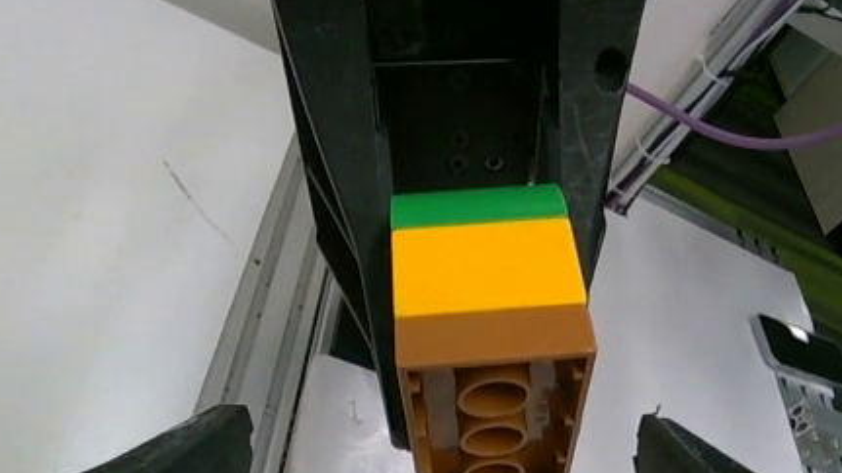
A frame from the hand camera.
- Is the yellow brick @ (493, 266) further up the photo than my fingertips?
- yes
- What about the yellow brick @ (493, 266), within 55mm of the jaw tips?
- yes
